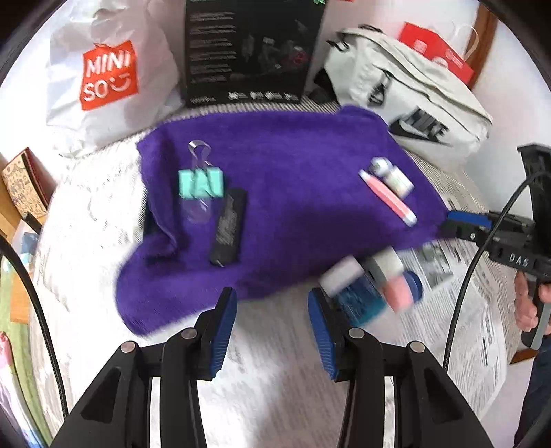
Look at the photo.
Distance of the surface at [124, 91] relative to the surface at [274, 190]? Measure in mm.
235 mm
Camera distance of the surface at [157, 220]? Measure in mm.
156 mm
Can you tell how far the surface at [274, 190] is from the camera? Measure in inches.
8.4 in
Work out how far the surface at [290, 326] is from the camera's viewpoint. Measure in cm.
15.6 cm
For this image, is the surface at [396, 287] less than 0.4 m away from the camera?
Yep
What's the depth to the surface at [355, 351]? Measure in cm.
6.8 cm
